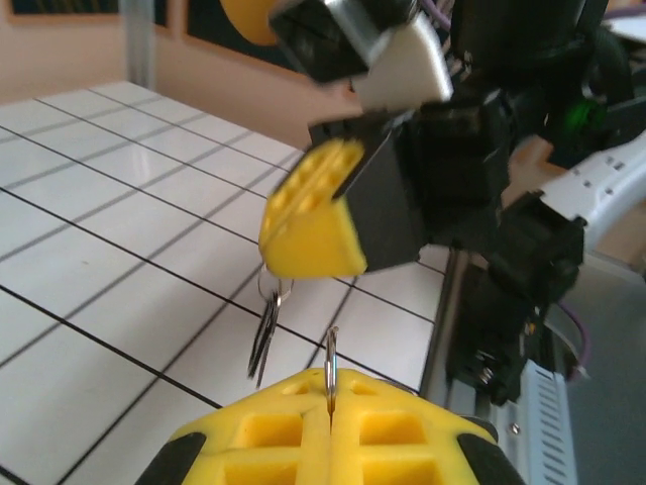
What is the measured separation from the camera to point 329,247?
0.15 metres

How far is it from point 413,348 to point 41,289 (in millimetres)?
352

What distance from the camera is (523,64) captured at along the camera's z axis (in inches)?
7.96

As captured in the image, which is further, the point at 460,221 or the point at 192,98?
the point at 192,98

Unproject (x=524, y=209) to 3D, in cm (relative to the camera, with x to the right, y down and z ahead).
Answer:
(19.2, -3.3, 37.5)

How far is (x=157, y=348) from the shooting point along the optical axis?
0.34 meters

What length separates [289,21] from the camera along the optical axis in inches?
6.69

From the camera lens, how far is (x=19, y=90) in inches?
25.06

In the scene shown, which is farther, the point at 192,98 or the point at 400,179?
the point at 192,98

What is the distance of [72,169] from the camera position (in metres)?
0.51

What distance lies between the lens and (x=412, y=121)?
172 millimetres

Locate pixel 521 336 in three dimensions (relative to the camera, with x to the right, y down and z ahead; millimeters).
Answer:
(210, 96, 415)

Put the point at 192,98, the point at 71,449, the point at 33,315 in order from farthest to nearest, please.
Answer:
1. the point at 192,98
2. the point at 33,315
3. the point at 71,449

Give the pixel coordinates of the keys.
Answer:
(267, 328)

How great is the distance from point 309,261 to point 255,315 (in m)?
0.25

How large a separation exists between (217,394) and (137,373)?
0.213 feet

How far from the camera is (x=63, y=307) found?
0.34 m

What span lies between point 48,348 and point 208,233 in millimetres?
203
